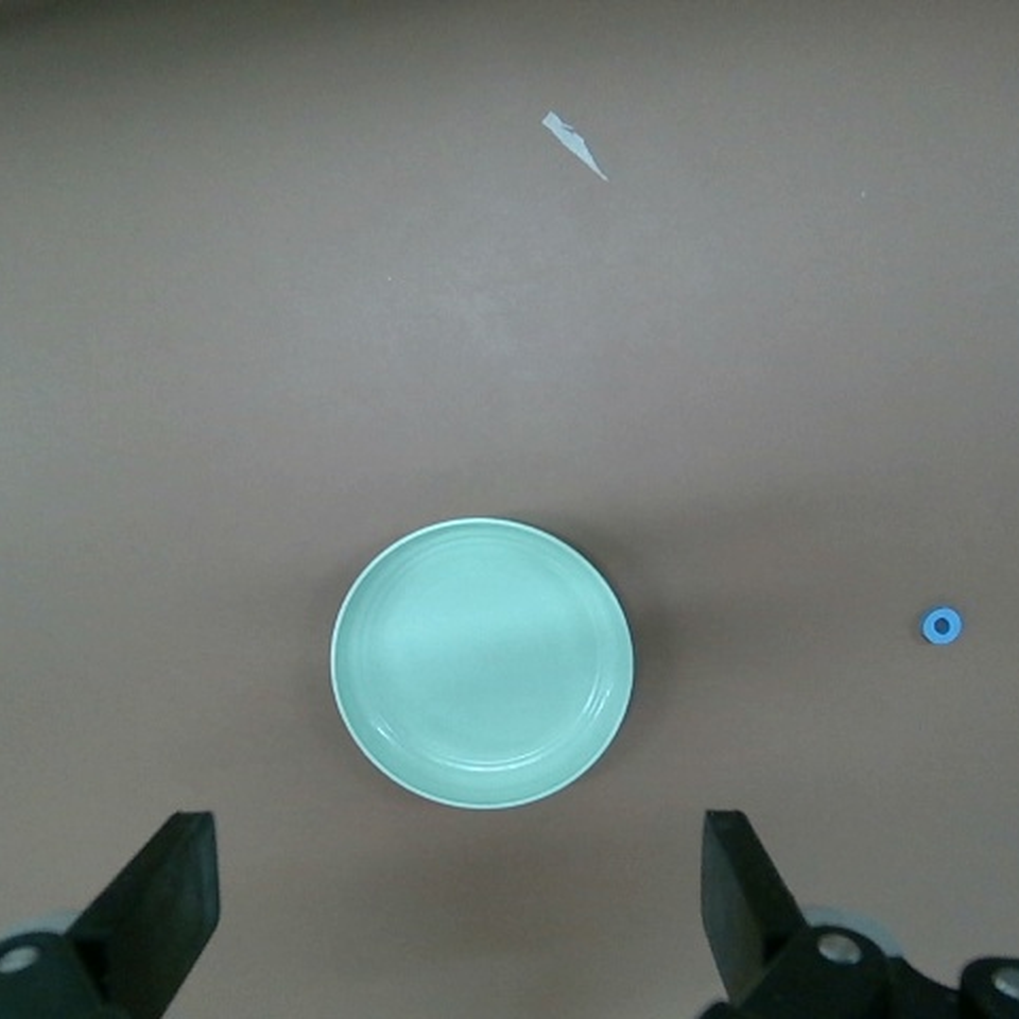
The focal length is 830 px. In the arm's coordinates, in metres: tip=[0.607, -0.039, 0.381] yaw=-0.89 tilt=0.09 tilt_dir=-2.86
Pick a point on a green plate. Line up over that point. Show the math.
Green plate: at (480, 637)
Going straight down, the gripper lands at: (519, 512)
Error right in the picture ≈ -0.027 m
Error up in the picture ≈ -0.085 m
Picture right, in the arm's axes = (cos(yaw), sin(yaw)) = (cos(-0.89), sin(-0.89)) = (0.629, -0.777)
Picture up, in the arm's axes = (-sin(yaw), cos(yaw)) = (0.777, 0.629)
Move = error right × picture right + error up × picture up = -0.027 × (0.629, -0.777) + (-0.085) × (0.777, 0.629) = (-0.083, -0.032) m
Goal = tip + move = (0.607, -0.039) + (-0.083, -0.032) = (0.524, -0.071) m
Distance to move = √((-0.083)² + (-0.032)²) = 0.089 m
Lined up before moving (within 0.02 m)? 0.089 ≥ 0.02, so no
